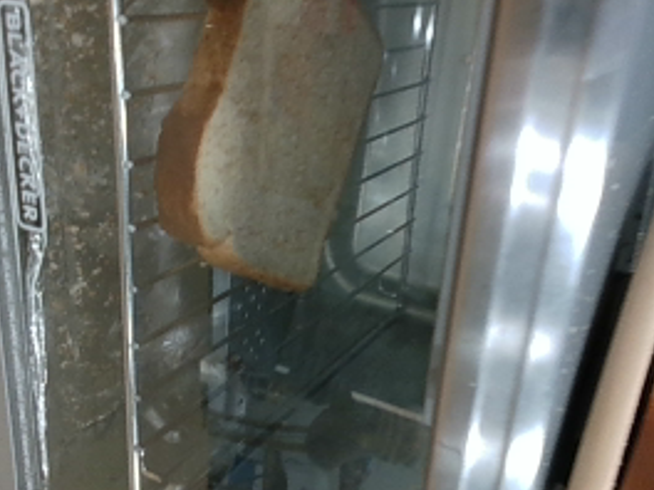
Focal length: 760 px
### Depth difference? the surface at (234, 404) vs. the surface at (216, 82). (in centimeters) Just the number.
11.6

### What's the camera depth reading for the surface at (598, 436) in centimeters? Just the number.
22.5

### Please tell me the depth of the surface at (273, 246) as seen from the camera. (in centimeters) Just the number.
25.4

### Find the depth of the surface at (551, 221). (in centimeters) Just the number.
12.8

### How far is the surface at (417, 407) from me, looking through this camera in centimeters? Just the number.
33.4

